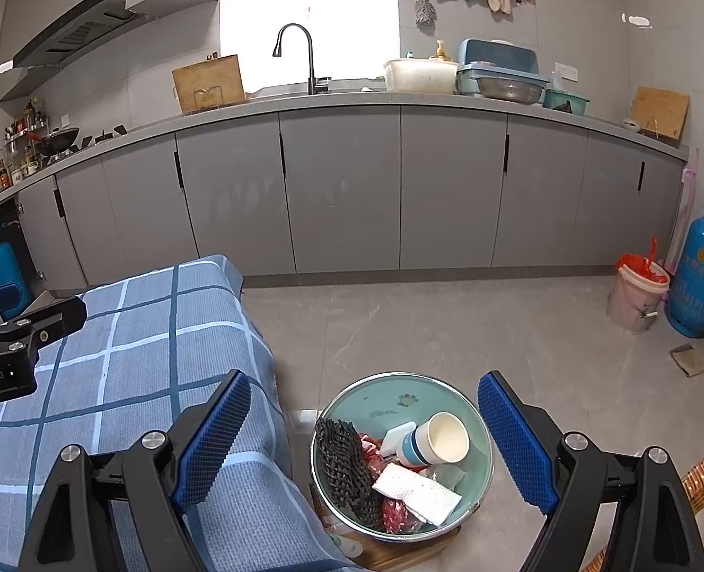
Query: Tell me the distance from the viewpoint to the surface at 591,122. (Unit: m)
Result: 0.96 m.
Query: What's the distance to the surface at 323,403 from the camera position? (Unit: m)
Result: 0.90 m.
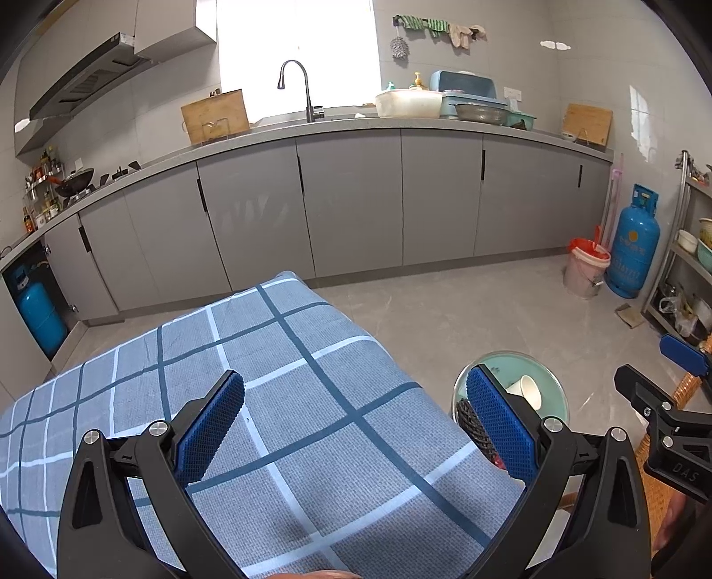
Query: Tell me the distance from the viewpoint to the surface at 299,360. (Unit: m)
Result: 0.35 m.
Query: What's the distance to the surface at 355,478 from the camera position? (Unit: m)
Result: 0.22 m.
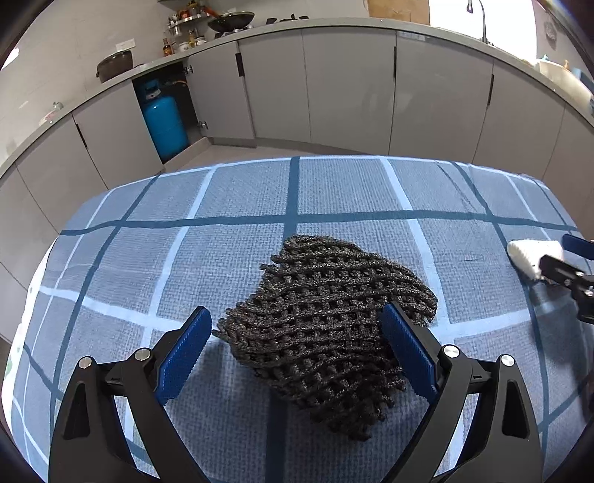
Query: Tell me the distance from the viewpoint to the surface at 392,422. (Unit: m)
Result: 0.09 m.
Query: What's the distance to the surface at 289,231 from the camera position? (Unit: m)
Result: 0.19 m.
